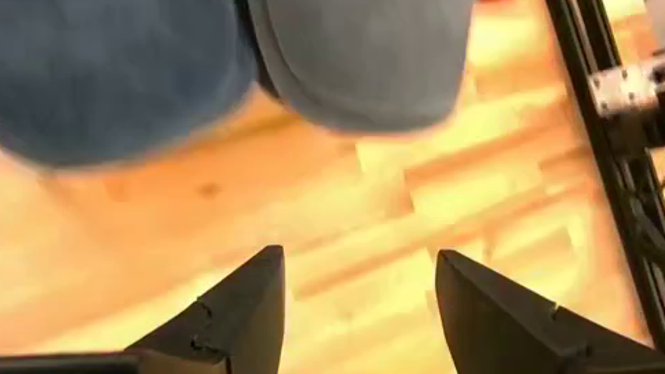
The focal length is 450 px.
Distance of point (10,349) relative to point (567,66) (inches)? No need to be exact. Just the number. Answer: 29
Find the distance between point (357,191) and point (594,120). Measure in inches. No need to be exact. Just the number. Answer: 15
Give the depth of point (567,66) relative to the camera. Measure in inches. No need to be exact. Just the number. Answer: 26
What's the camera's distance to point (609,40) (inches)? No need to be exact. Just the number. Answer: 25
